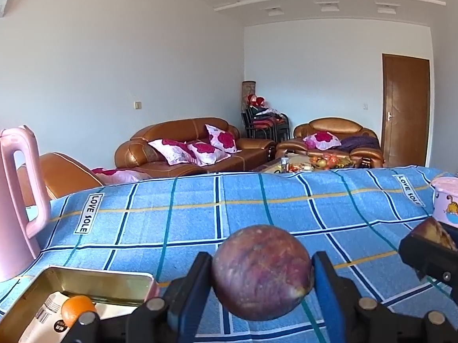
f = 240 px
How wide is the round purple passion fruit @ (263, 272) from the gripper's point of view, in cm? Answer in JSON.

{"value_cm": 4.5}

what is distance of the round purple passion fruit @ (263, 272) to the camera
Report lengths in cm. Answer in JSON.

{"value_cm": 9.5}

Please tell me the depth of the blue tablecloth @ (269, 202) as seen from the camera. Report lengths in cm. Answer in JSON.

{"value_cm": 39.5}

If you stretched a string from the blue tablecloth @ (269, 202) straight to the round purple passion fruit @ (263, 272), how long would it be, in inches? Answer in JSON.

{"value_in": 11.8}

